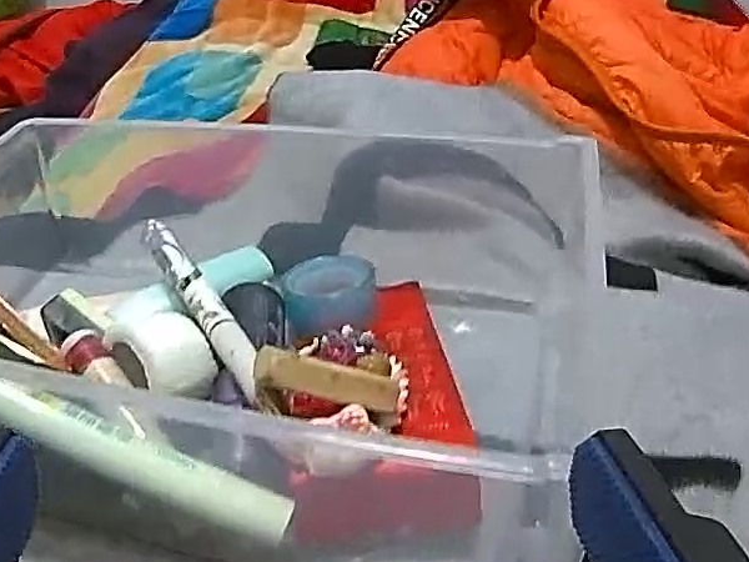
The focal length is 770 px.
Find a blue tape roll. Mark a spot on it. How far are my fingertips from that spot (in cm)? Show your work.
Where the fingertips would meet: at (304, 452), depth: about 12.9 cm
Blue tape roll: at (328, 286), depth: about 29.6 cm
Forward = object depth - fingertip depth = 29.6 - 12.9 = 16.7 cm
Right of the fingertips: about 1.1 cm
Down from the fingertips: about -1.8 cm
Distance = sqrt(forward^2 + right^2 + down^2) = sqrt(16.7^2 + 1.1^2 + (-1.8)^2) = 16.8 cm
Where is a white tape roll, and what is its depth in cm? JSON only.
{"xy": [162, 349], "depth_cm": 25.2}
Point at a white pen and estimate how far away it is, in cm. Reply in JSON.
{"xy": [212, 311], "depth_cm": 26.7}
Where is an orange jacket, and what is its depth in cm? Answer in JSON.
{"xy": [663, 86], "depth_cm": 48.6}
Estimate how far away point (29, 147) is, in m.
0.35
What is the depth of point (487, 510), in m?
0.16
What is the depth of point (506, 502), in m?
0.16
